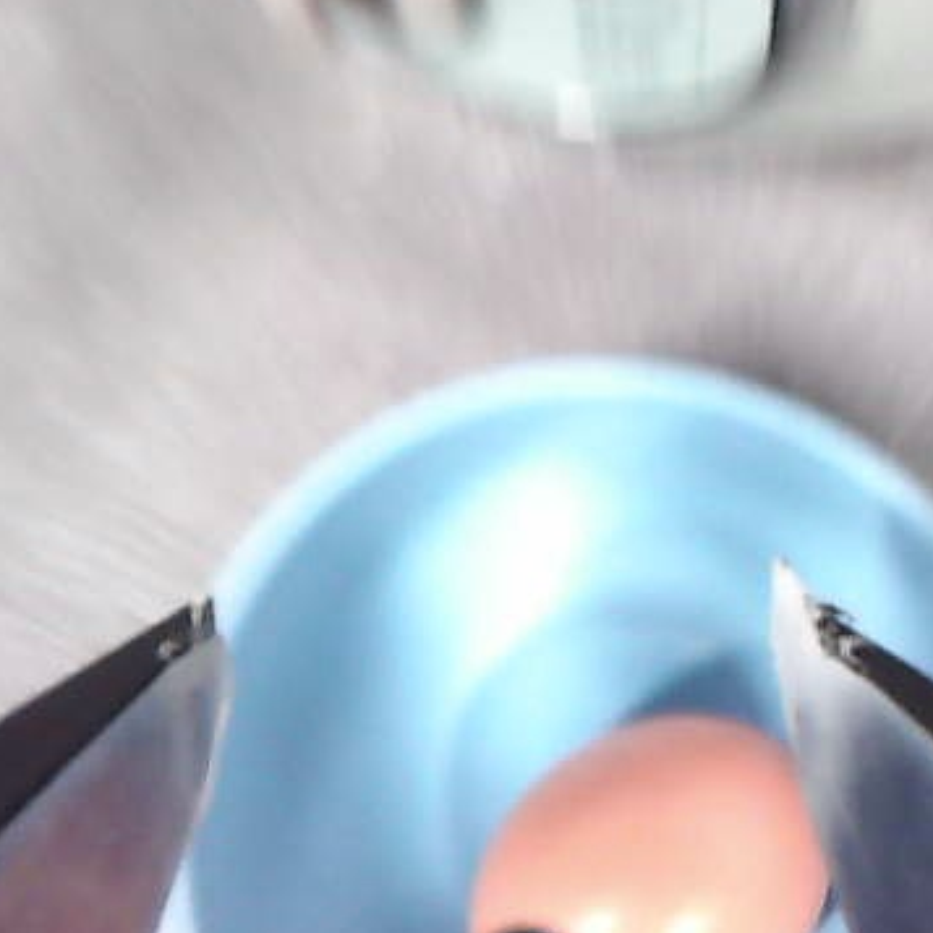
sideways move needed to align with the brown egg at (652, 868)? Report lengths in centimeters.
2.0 cm to the right
If the hand keeps moving straight where it points, how far until the fingertips are level with the brown egg at (652, 868)? Report lengths in centimeters.
1.2 cm
